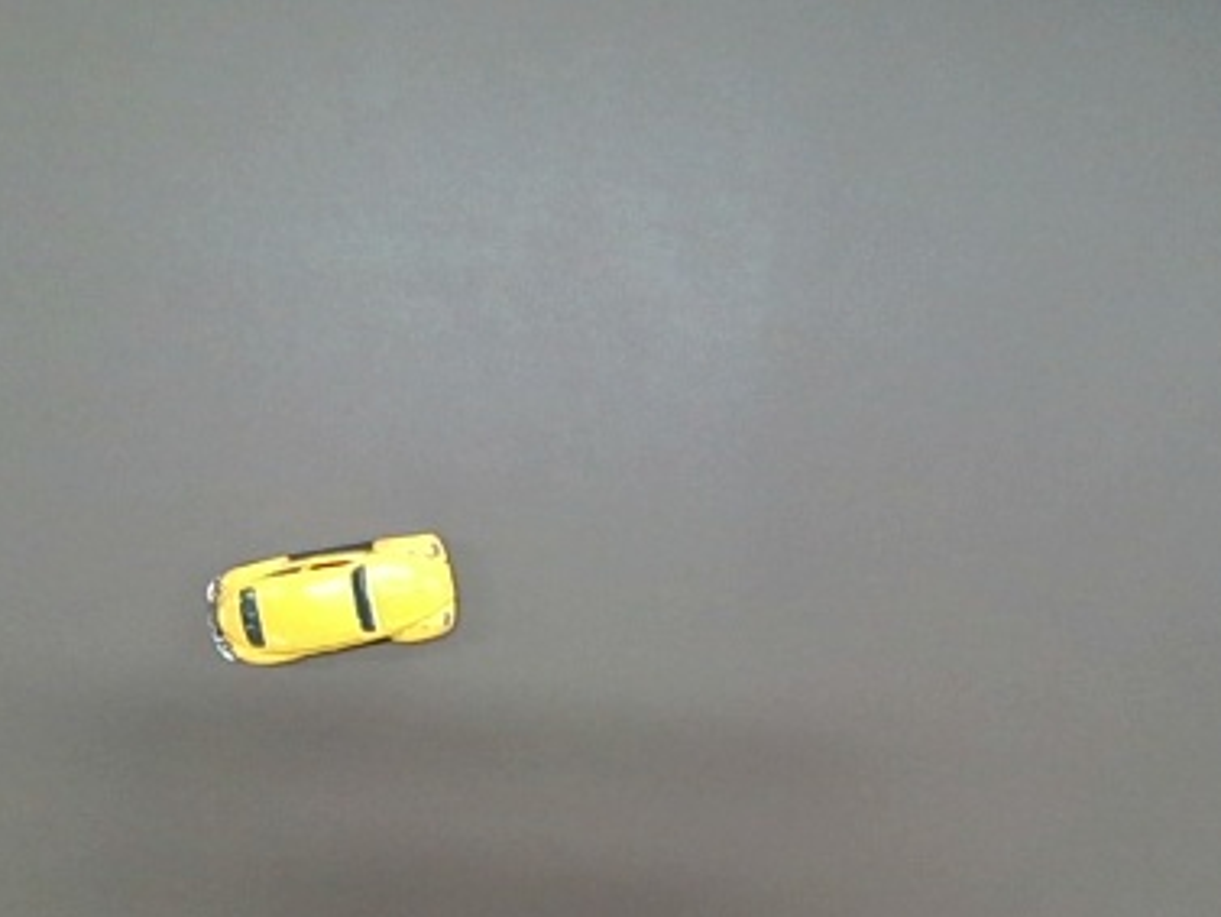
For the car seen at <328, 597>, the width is 4.2 cm.
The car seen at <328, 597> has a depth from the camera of 53.8 cm.
